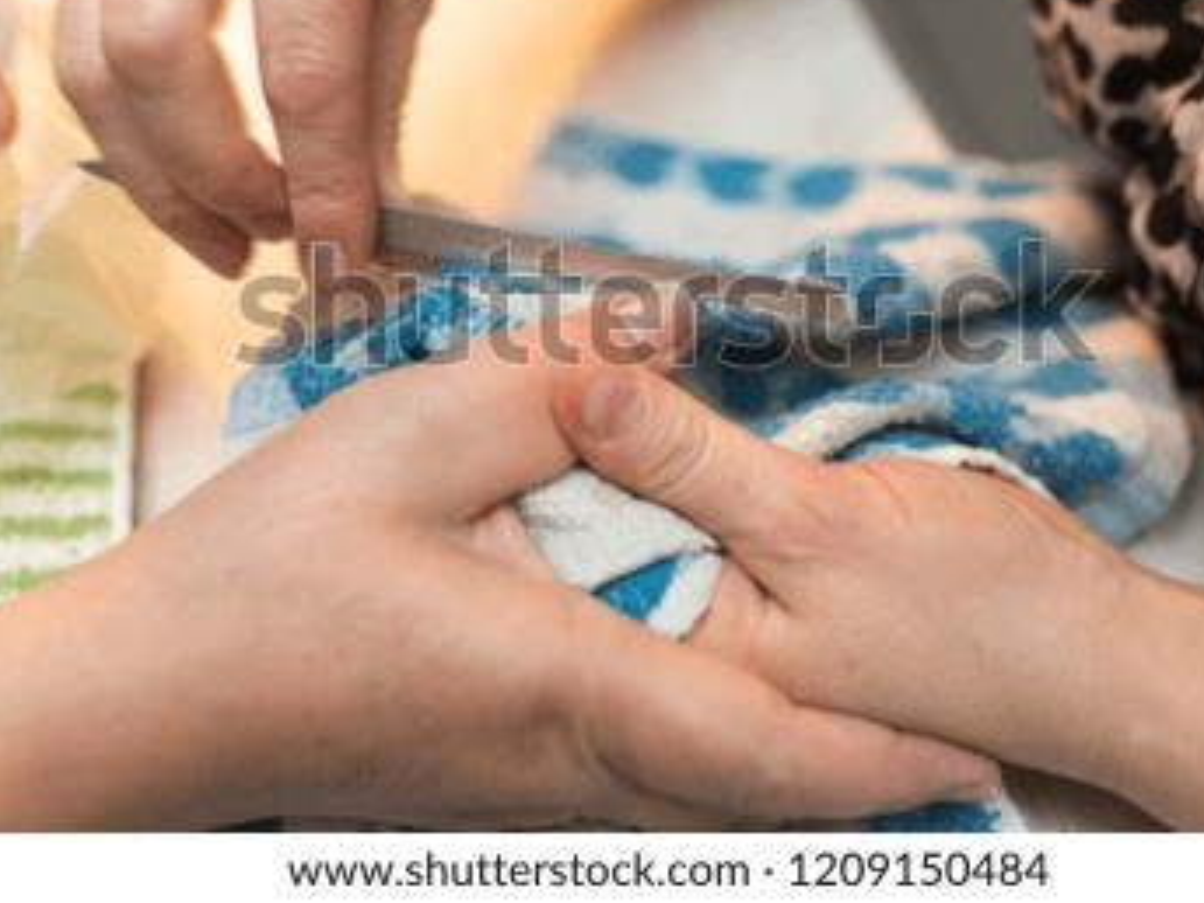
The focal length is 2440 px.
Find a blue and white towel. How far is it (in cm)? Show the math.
Pixel: (901, 278)
Edge pixels: (257, 369), (1160, 355)
Size in pixels = sqrt((1160 - 257)^2 + (369 - 355)^2) = 903 px
Actual size ≈ 25.0 cm
Distance from the camera = focal length * actual size / size in pixels = 2440 * 25.0 / 903 = 67.6 cm
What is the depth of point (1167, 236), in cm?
66.7
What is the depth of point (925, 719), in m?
0.599
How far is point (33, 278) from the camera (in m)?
0.681
